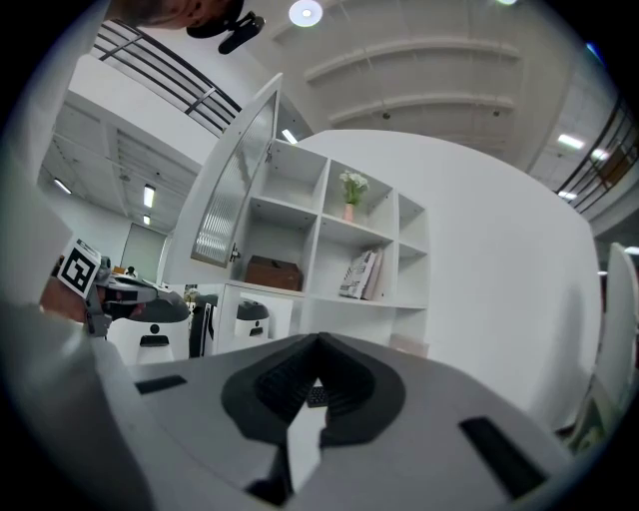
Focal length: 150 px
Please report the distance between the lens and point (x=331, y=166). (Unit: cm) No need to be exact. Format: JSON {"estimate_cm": 68}
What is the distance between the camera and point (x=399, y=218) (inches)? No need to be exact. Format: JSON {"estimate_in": 39}
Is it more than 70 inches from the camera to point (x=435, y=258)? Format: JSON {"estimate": false}
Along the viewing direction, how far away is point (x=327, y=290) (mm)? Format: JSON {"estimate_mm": 802}
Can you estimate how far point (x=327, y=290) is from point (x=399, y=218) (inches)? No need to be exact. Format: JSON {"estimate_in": 29}
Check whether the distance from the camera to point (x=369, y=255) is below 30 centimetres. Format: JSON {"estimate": false}
